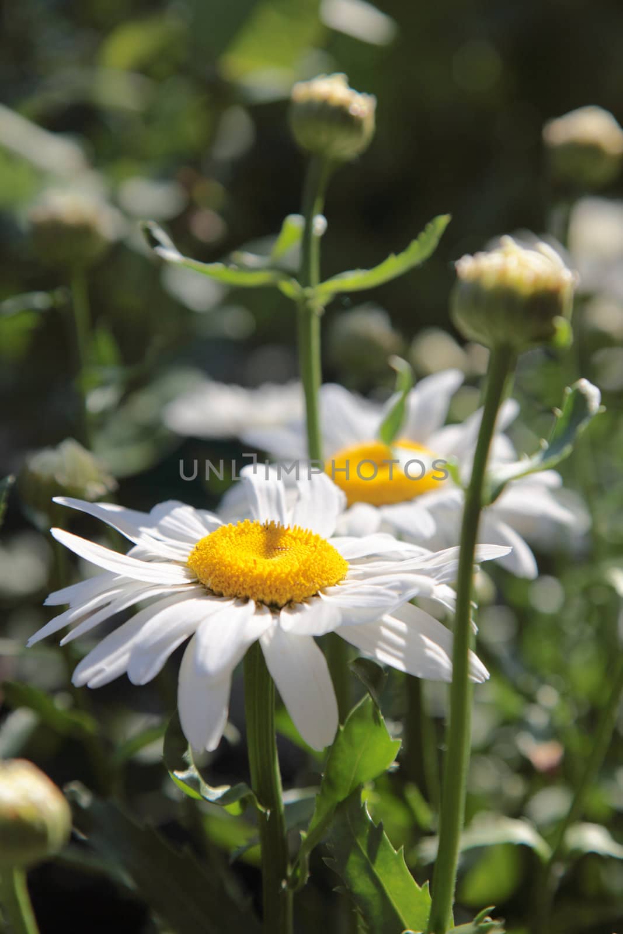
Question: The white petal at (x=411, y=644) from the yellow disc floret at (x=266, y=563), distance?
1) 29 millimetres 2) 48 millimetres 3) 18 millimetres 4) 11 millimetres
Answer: 1

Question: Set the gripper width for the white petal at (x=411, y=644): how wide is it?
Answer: 11 millimetres

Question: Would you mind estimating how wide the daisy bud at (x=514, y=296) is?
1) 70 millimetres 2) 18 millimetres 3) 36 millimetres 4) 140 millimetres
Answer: 2

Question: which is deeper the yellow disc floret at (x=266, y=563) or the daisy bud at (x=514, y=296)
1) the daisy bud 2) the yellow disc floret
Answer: 2

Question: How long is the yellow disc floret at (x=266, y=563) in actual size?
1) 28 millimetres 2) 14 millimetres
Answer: 1

